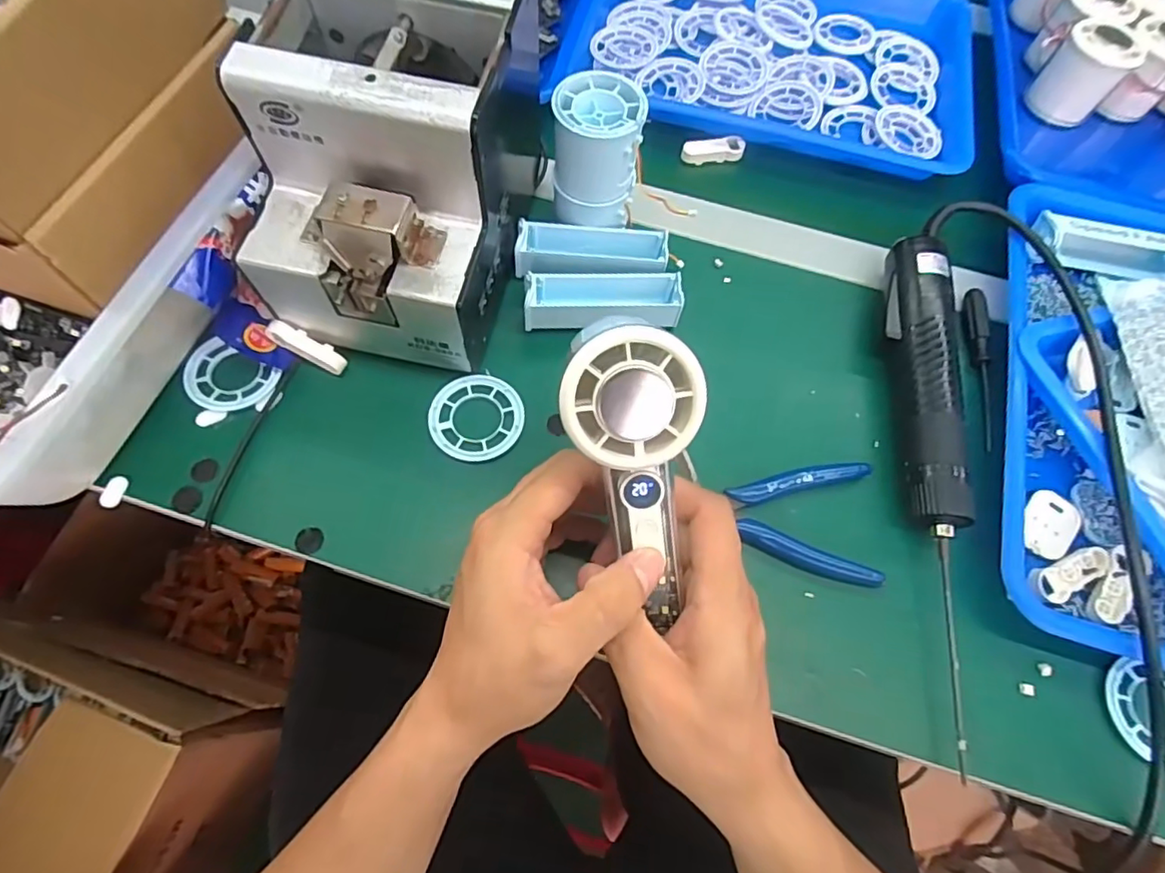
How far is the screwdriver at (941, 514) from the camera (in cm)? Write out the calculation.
Edges: (913, 237), (962, 781)
Real span across the line of sight ~ 32.7 cm
Span in the image = sqrt((962 - 913)**2 + (781 - 237)**2) = 546 px
Focal length ~ 590 px
Distance from the camera = focal length * real span / span in the image = 590 * 32.7 / 546 = 35.3 cm
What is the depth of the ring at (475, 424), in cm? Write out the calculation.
Edges: (426, 418), (525, 418)
Real span across the line of sight ~ 6.1 cm
Span in the image = 525 - 426 = 99 px
Distance from the camera = focal length * real span / span in the image = 590 * 6.1 / 99 = 36.4 cm
